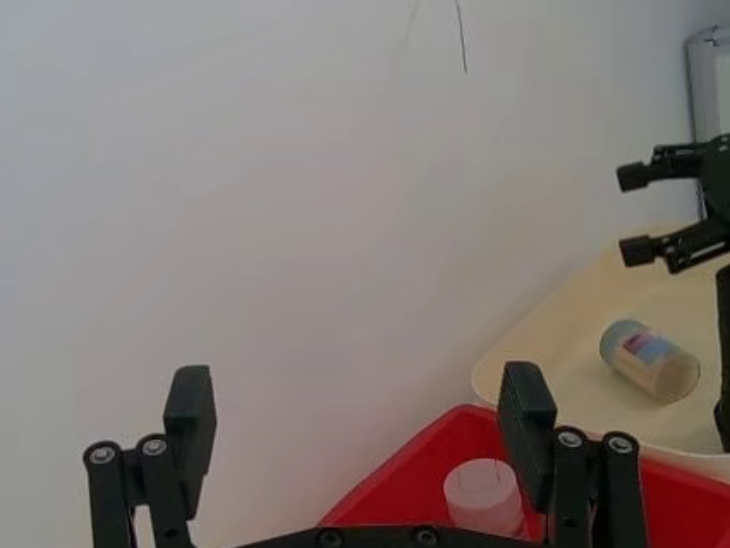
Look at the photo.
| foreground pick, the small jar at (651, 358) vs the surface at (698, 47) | the small jar at (651, 358) |
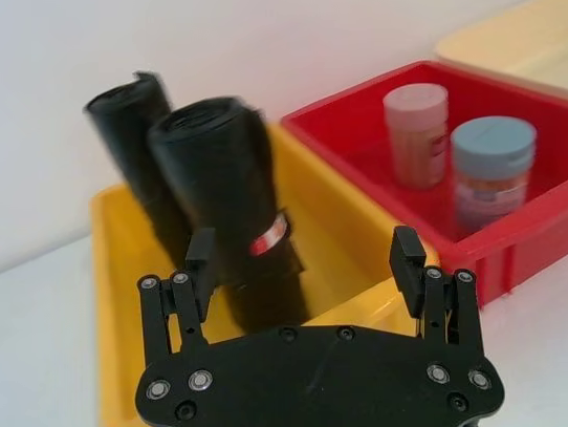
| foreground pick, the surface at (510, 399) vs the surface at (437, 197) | the surface at (510, 399) |
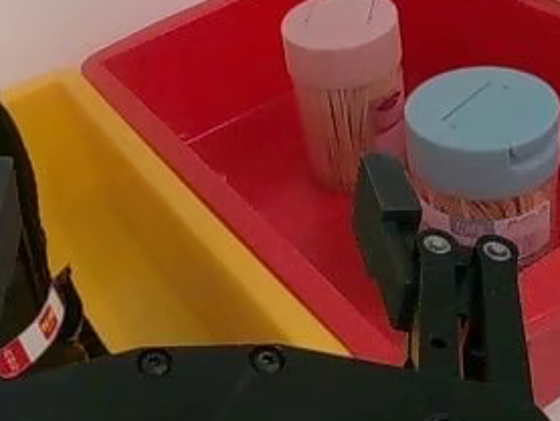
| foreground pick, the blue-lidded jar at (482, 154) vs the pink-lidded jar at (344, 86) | the blue-lidded jar |
